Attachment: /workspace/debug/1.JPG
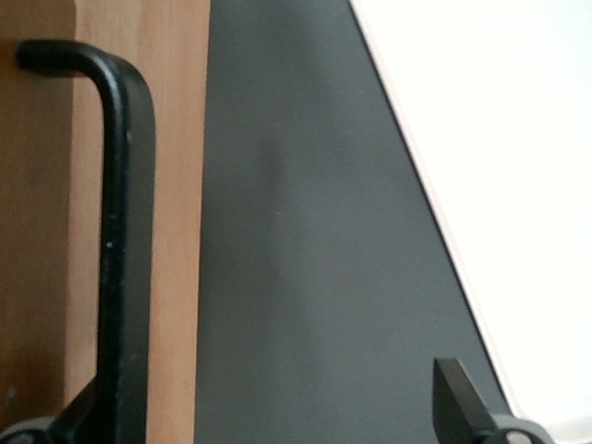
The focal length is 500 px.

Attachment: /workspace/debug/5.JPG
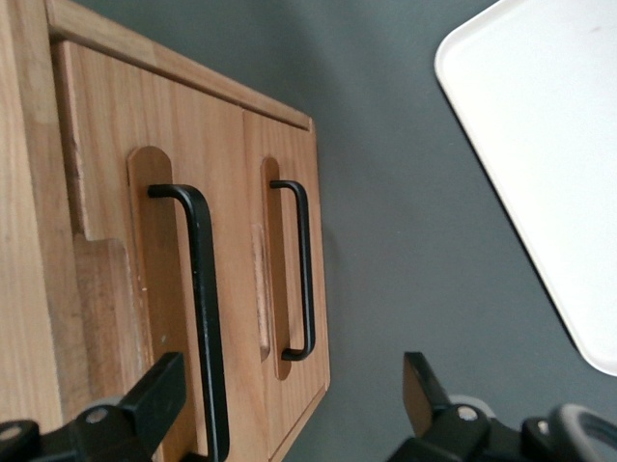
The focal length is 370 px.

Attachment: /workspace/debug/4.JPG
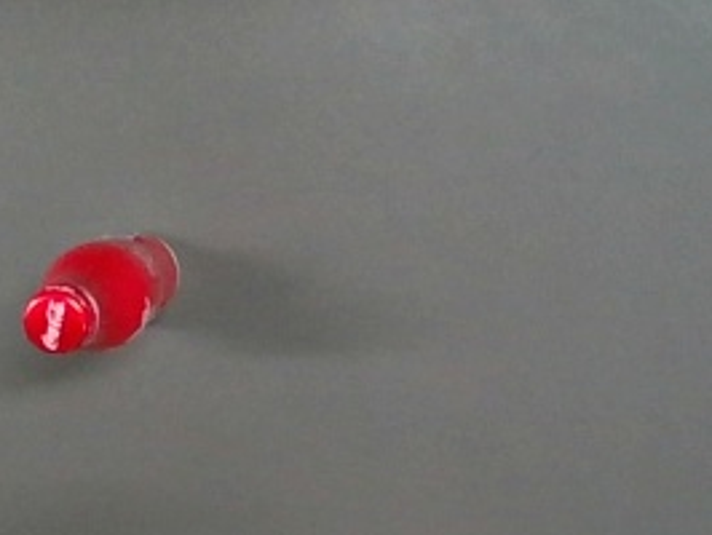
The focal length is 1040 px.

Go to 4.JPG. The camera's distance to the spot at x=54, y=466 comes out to 61 cm.
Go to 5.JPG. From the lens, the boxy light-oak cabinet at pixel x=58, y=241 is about 16 cm away.
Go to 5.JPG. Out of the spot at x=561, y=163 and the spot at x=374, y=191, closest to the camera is the spot at x=561, y=163.
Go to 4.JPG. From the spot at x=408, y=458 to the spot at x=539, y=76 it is 23 cm.
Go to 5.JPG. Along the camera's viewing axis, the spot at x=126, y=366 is 19 cm out.
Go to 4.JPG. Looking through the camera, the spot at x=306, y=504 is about 62 cm away.
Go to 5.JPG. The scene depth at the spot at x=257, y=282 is 32 cm.
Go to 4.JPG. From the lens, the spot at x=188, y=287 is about 60 cm away.
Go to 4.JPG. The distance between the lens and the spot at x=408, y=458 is 62 cm.
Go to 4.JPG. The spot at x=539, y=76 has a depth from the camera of 60 cm.
